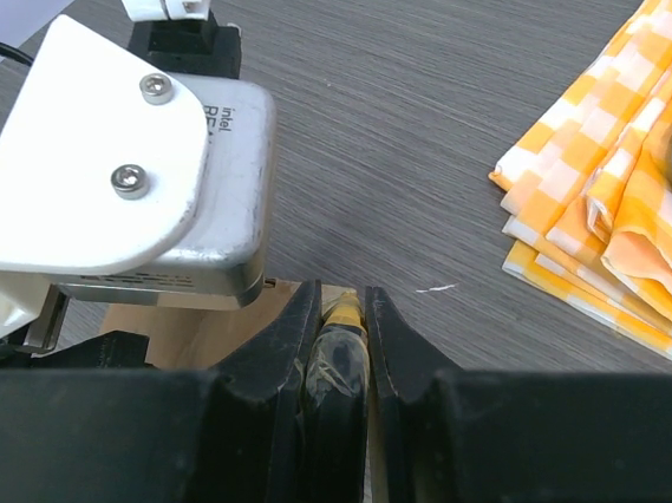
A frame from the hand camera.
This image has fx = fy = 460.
Operator: Please report the distance between the lens and the spot at x=78, y=354. No need to be exact.
Robot: roughly 125 millimetres
Operator: Can you tell me which is farther away, the spot at x=289, y=457 or the spot at x=443, y=6?
Robot: the spot at x=443, y=6
Operator: Straight-line distance, the spot at x=605, y=121 to the spot at x=78, y=354? No need to be exact.
Robot: roughly 304 millimetres
Operator: Is the camera closer to the spot at x=617, y=407 than to the spot at x=391, y=285? (yes/no)
Robot: yes
Operator: I want to know how far the spot at x=605, y=121 is from the camera. No need to be exact.
Robot: roughly 281 millimetres
